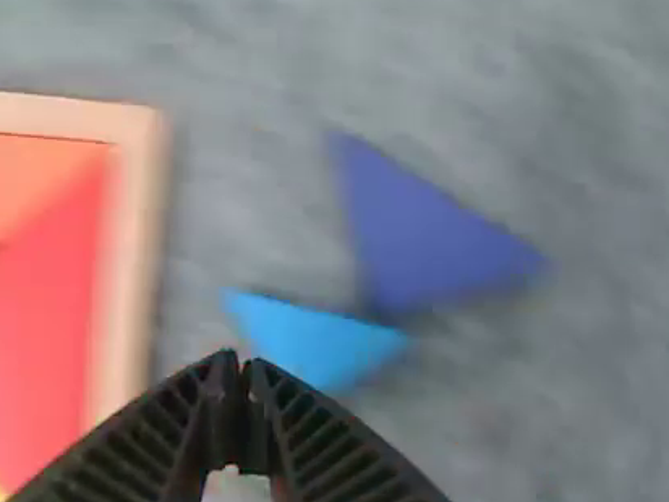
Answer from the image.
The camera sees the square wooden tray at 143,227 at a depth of 17.6 centimetres.
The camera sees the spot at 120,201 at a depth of 17.4 centimetres.
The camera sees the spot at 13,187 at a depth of 16.9 centimetres.
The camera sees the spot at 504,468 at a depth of 19.6 centimetres.
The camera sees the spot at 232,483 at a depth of 18.1 centimetres.
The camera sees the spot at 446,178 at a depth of 20.0 centimetres.
